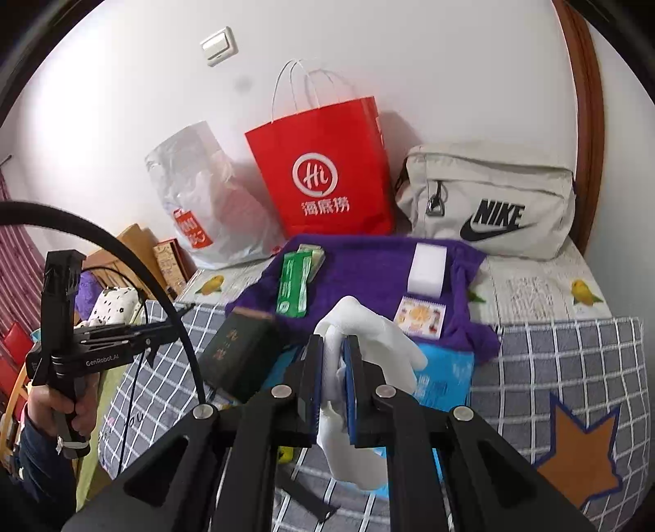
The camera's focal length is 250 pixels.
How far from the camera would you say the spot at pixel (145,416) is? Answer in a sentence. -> The spot at pixel (145,416) appears at a camera distance of 28.6 cm.
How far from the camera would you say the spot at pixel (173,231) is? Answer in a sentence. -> The spot at pixel (173,231) appears at a camera distance of 79.4 cm.
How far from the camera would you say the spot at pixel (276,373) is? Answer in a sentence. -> The spot at pixel (276,373) appears at a camera distance of 31.9 cm.
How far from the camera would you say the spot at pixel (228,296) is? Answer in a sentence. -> The spot at pixel (228,296) appears at a camera distance of 48.0 cm.
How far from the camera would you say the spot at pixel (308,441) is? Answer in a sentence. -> The spot at pixel (308,441) appears at a camera distance of 6.5 cm.
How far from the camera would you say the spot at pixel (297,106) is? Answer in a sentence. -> The spot at pixel (297,106) appears at a camera distance of 44.5 cm.
